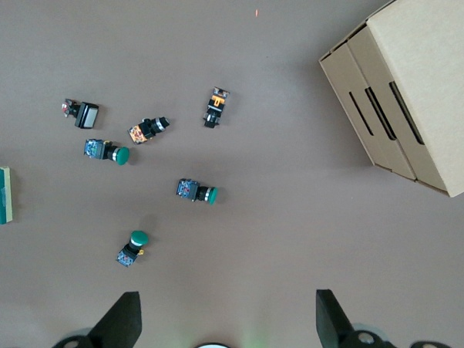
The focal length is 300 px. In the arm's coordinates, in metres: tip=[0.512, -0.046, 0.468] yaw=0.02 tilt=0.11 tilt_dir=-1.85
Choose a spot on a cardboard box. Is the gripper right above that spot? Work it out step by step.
Cardboard box: pixel (410, 75)
Where the gripper would land: (248, 165)
Error right in the image ≈ 0.196 m
Error up in the image ≈ 0.142 m
Image right, in the arm's axes = (cos(yaw), sin(yaw)) = (cos(0.02), sin(0.02)) = (1.000, 0.020)
Image up, in the arm's axes = (-sin(yaw), cos(yaw)) = (-0.020, 1.000)
Move = error right × image right + error up × image up = 0.196 × (1.000, 0.020) + 0.142 × (-0.020, 1.000) = (0.193, 0.146) m
Target = tip + move = (0.512, -0.046) + (0.193, 0.146) = (0.705, 0.100) m
Length of the move = √(0.193² + 0.146²) = 0.242 m
Lined up (within 0.02 m)? 0.242 ≥ 0.02, so no
